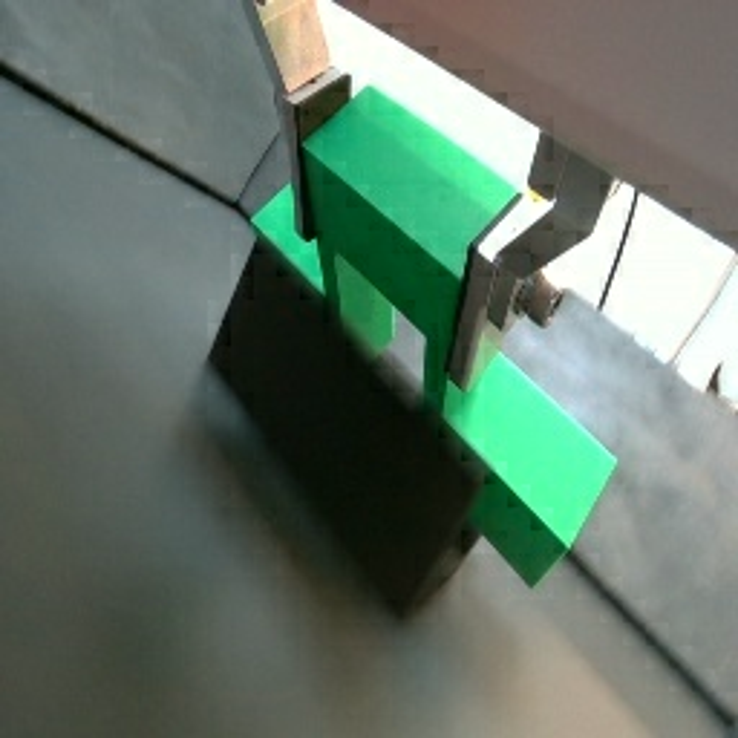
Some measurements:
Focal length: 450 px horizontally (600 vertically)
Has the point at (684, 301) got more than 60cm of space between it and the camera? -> nope
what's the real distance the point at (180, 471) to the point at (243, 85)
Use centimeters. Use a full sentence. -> Between the point at (180, 471) and the point at (243, 85), the distance is 49.4cm.
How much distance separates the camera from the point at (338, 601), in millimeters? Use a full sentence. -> The camera is separated from the point at (338, 601) by 140mm.
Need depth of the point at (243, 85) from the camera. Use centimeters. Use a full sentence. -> The camera is separated from the point at (243, 85) by 53.5cm.
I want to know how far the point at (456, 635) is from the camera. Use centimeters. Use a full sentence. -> The camera is separated from the point at (456, 635) by 16.6cm.
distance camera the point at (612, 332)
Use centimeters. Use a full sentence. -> The range from the camera to the point at (612, 332) is 43.5cm.
